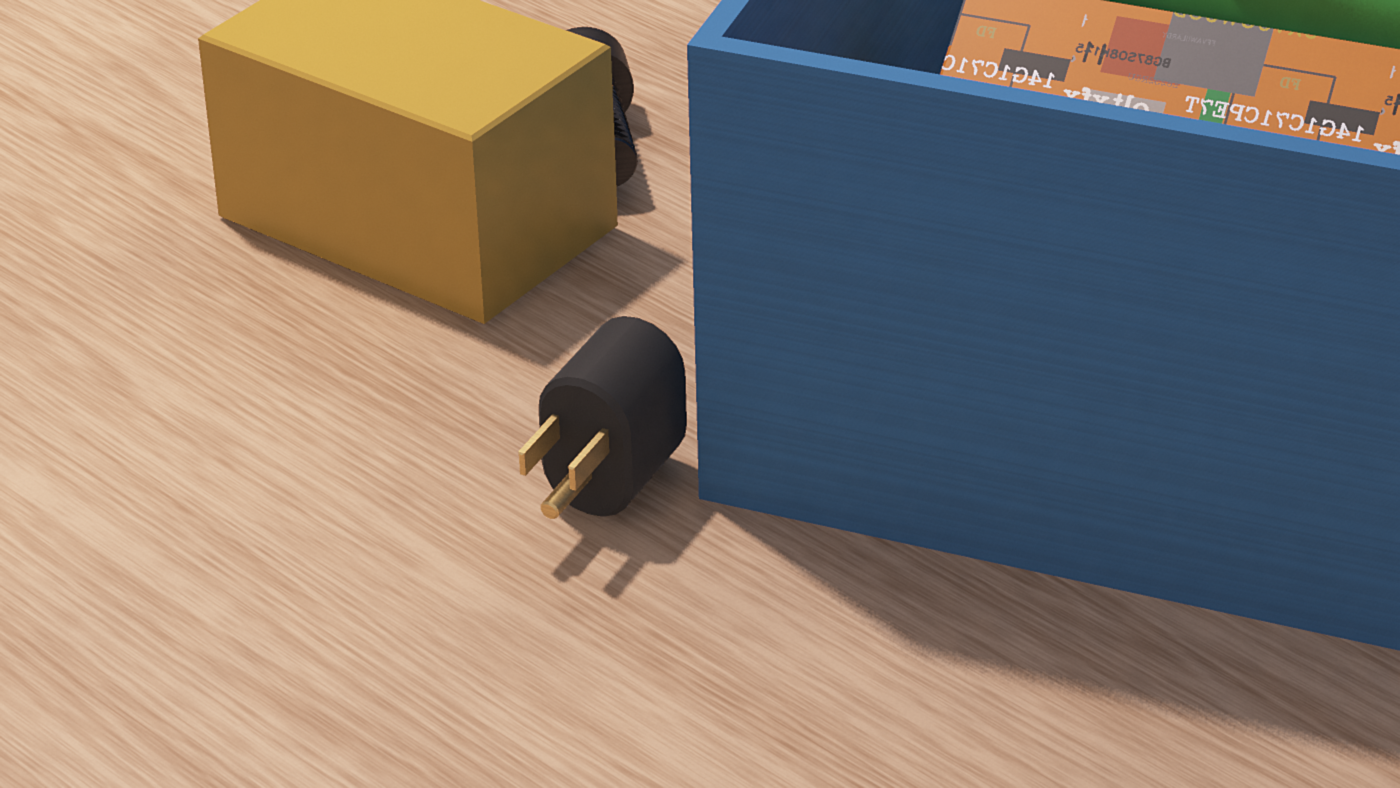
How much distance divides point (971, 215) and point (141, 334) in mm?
237

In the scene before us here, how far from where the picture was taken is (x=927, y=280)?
0.771m

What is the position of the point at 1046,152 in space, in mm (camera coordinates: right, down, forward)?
(71, -50, 741)

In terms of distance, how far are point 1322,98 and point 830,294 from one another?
12.2 cm

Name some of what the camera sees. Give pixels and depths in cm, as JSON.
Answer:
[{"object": "block", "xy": [414, 141], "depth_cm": 87.0}]

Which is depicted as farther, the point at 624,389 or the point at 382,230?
the point at 382,230

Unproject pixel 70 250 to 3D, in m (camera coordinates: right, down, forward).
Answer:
(-0.161, -0.037, 0.921)

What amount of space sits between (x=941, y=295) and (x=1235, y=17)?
188 millimetres

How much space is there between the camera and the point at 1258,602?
78.6 cm

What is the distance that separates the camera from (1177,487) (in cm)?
77.7

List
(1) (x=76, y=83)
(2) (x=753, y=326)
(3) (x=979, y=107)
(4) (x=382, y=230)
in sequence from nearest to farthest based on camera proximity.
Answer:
(3) (x=979, y=107) < (2) (x=753, y=326) < (4) (x=382, y=230) < (1) (x=76, y=83)

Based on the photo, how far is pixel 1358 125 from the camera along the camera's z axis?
80.0 cm

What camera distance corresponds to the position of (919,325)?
778 millimetres

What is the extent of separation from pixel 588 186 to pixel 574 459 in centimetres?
12.8

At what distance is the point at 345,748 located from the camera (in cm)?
76.0

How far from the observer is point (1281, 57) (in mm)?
811

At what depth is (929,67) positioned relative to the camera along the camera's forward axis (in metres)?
0.922

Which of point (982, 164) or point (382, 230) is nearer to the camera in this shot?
point (982, 164)
